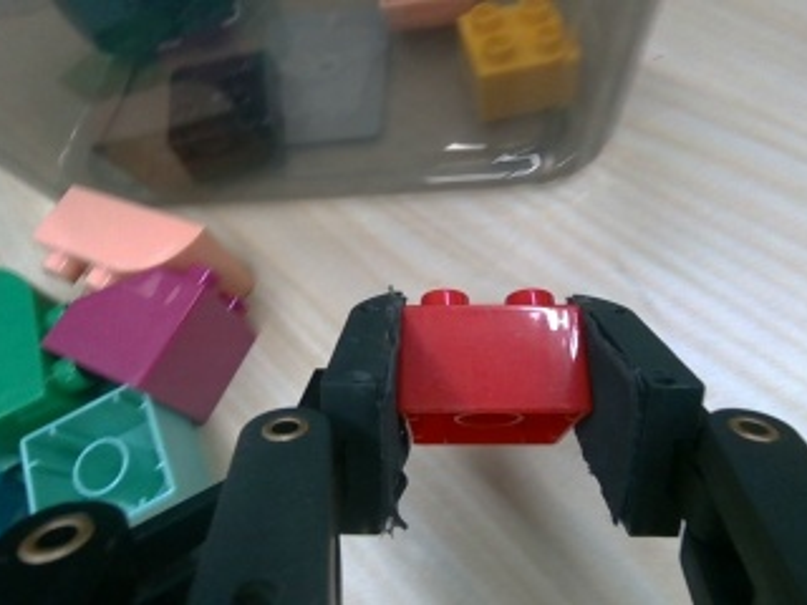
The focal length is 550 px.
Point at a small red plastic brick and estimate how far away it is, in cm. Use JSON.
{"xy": [495, 371], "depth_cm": 9.0}
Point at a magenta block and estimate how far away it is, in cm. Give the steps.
Position in the image: (157, 334)
Edge pixels: (127, 383), (182, 273)
Span in pixels = √((182 - 127)² + (383 - 273)²) = 123 px
Actual span ≈ 2.9 cm
Distance from the camera = focal length × actual span / span in pixels = 550 × 2.9 / 123 = 13.0 cm
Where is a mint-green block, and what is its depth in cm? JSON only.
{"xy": [117, 455], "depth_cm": 13.0}
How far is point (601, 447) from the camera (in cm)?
8.4
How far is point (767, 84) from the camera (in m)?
0.183
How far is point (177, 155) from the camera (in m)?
0.164
